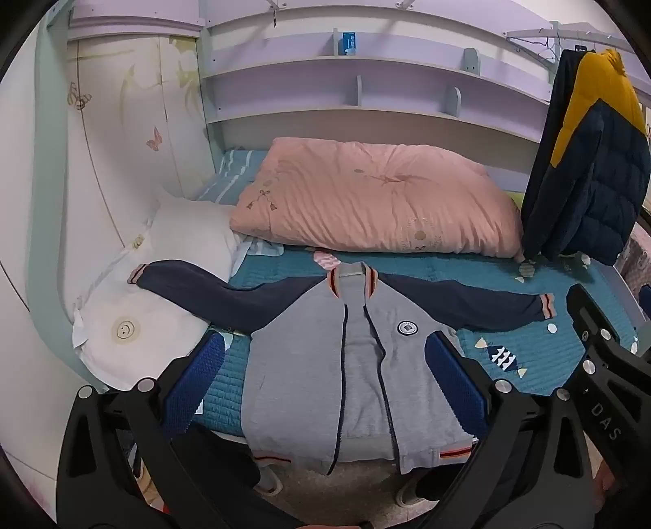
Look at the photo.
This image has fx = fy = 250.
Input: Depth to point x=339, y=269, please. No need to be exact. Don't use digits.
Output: seventy centimetres
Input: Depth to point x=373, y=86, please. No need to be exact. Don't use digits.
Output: ninety centimetres
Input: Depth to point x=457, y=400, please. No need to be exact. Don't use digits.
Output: seven centimetres
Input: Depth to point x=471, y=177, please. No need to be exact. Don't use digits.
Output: seventy centimetres
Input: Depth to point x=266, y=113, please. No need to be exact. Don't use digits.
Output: ninety-three centimetres
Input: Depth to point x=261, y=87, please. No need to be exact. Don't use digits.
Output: ninety-three centimetres
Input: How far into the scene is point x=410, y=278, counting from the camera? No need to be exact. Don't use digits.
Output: sixty-eight centimetres
